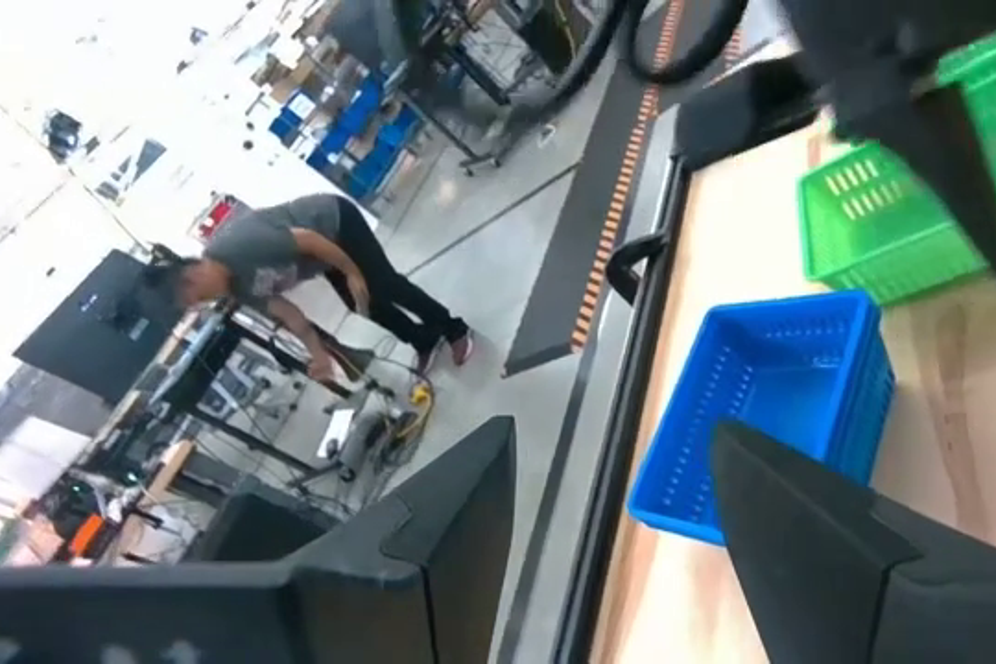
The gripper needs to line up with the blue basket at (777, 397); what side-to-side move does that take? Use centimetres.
That's 13.8 cm right.

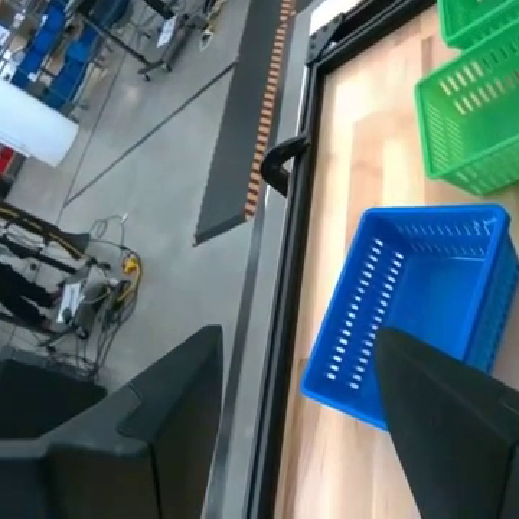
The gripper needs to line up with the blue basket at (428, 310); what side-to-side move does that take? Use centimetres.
That's 12.2 cm right.

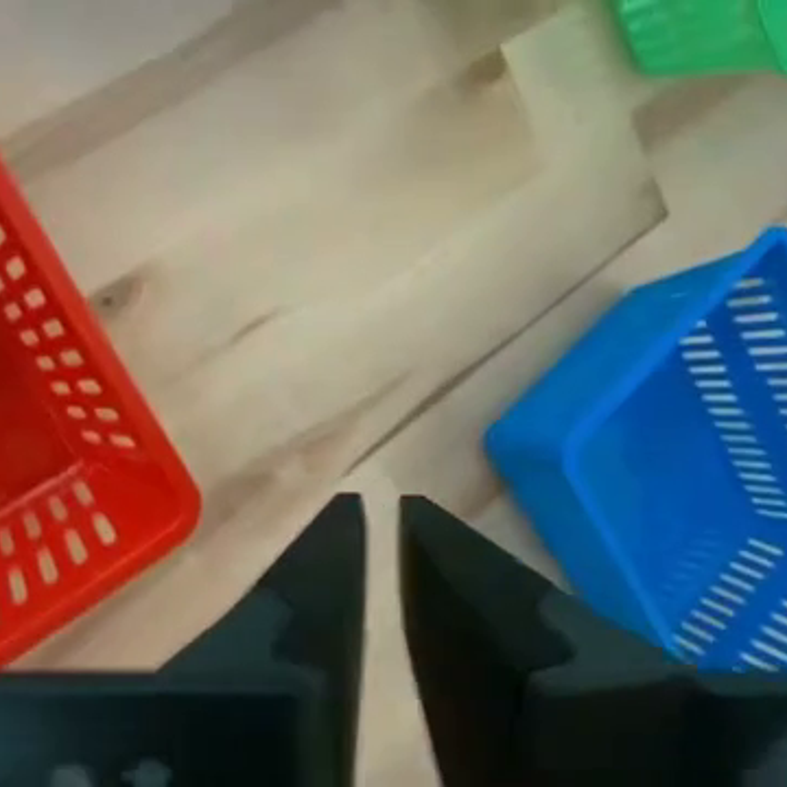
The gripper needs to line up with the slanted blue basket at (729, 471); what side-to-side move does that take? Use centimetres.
That's 16.5 cm right.

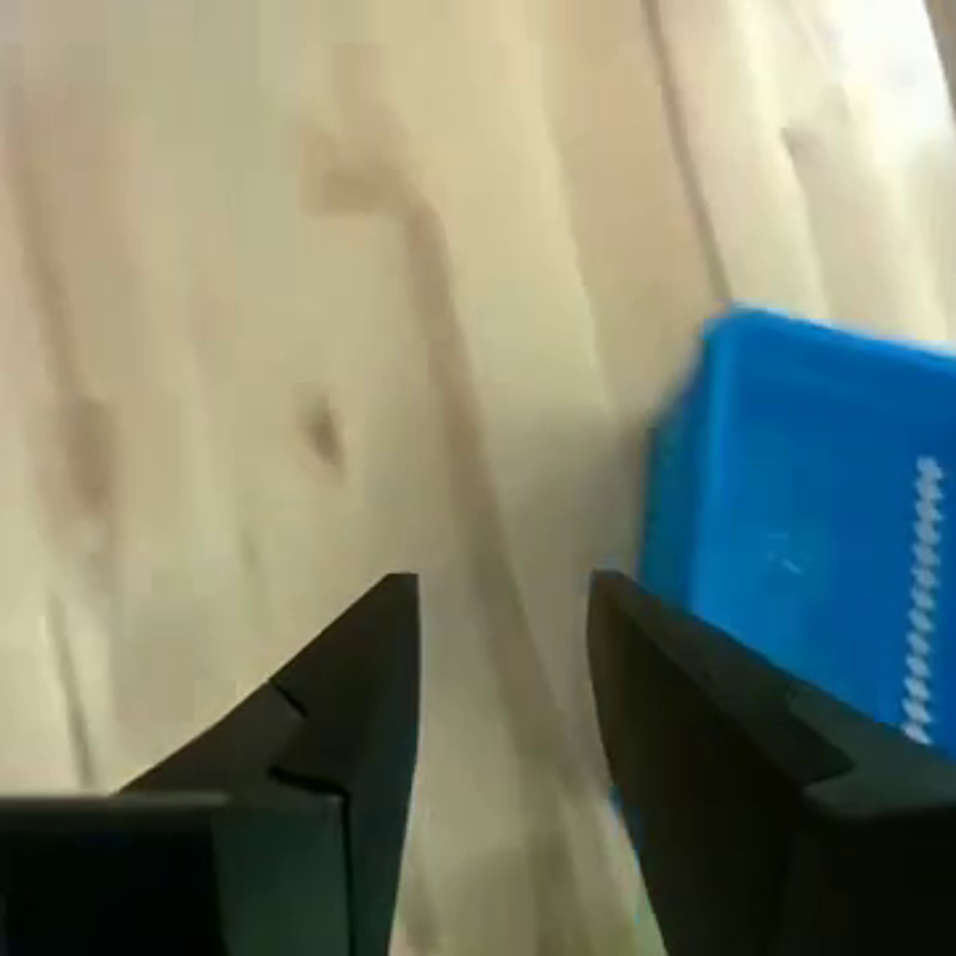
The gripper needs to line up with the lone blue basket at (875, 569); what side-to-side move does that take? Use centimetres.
That's 13.0 cm right.

